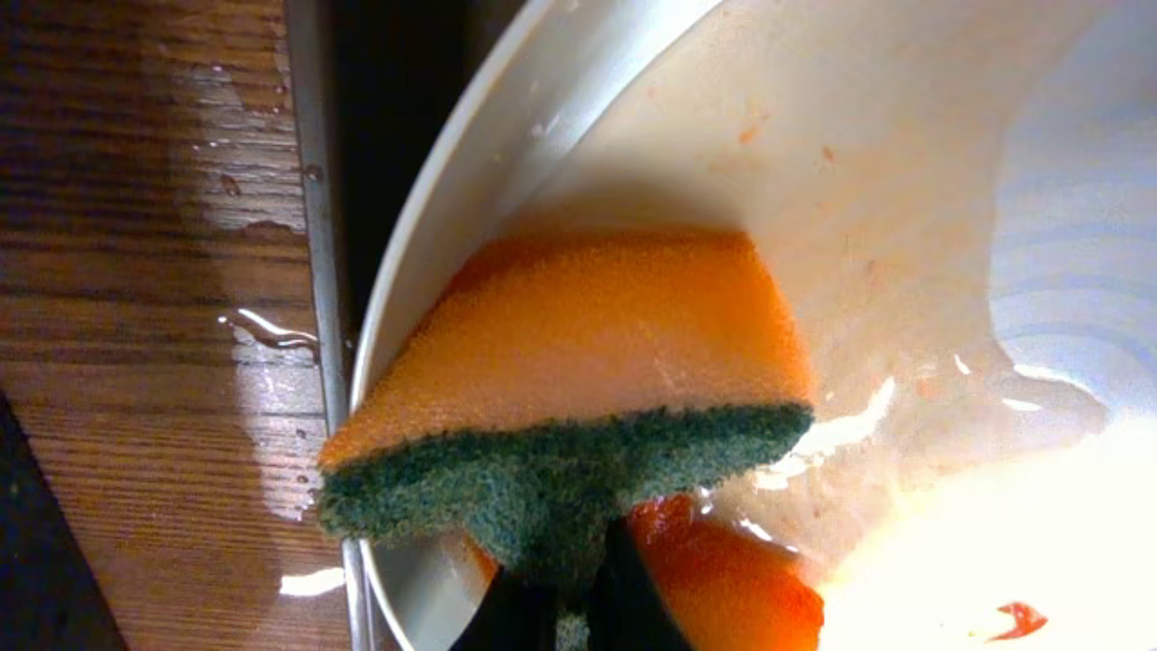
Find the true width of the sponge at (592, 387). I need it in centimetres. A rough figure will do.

around 4 cm

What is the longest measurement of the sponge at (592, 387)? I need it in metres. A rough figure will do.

around 0.06 m

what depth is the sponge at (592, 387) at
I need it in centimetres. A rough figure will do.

around 6 cm

